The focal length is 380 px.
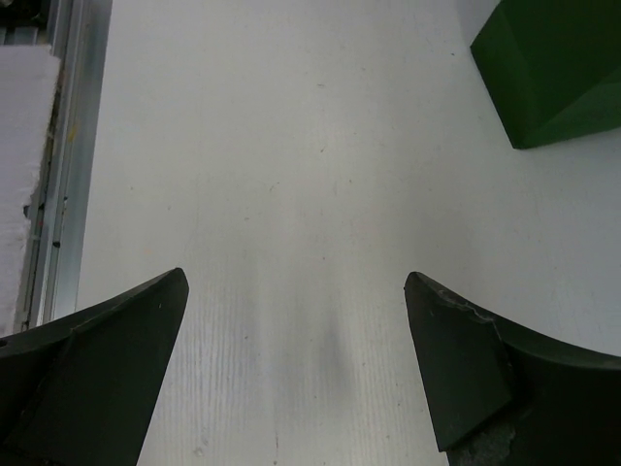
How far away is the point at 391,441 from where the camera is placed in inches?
10.77

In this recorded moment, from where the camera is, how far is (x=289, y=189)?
32.3 centimetres

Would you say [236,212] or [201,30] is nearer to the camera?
[236,212]

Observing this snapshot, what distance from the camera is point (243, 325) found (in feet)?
0.959

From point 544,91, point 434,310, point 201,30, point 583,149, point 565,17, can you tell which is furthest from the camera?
point 201,30

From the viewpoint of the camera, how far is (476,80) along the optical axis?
0.356 meters

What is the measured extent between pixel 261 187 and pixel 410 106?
157 mm

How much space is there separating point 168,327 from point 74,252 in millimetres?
230

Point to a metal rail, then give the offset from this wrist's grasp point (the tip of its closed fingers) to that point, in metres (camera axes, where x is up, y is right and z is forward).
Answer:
[63,146], offset (0.102, -0.221, 0.196)

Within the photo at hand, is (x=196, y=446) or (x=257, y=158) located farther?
(x=257, y=158)

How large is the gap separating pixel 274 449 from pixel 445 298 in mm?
215

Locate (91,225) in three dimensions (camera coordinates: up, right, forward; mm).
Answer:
(11, -180, 310)

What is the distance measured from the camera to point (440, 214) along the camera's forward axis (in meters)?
0.320

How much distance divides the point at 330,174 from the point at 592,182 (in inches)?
9.08

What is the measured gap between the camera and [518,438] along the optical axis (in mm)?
73

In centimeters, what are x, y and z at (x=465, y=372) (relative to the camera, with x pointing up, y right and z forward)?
(-3.4, 3.9, 9.6)

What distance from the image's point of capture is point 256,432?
27.3cm

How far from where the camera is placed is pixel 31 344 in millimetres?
76
